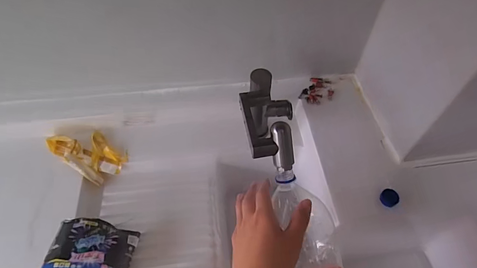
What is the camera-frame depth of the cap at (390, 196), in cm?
56.3
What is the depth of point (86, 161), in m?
0.648
